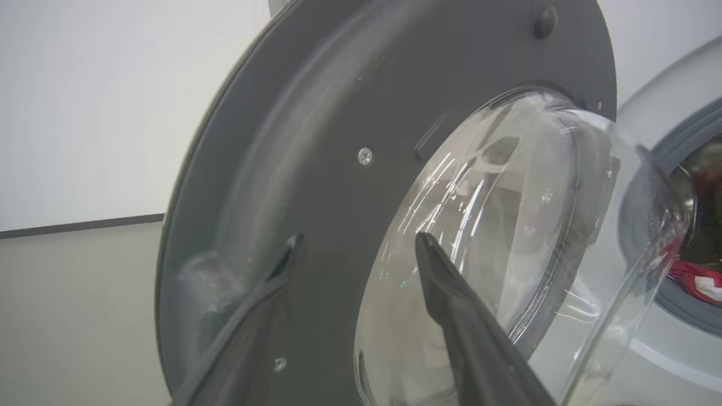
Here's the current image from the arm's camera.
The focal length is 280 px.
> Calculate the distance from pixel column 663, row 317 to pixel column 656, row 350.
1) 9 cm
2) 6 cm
2
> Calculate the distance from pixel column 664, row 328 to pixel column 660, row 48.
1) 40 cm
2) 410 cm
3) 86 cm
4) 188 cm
1
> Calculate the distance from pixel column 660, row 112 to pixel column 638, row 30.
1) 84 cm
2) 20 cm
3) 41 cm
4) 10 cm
4
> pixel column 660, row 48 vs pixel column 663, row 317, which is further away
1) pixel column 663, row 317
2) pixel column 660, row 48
1
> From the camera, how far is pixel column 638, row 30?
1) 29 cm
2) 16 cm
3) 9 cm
1
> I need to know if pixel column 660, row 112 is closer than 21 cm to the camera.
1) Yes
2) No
2
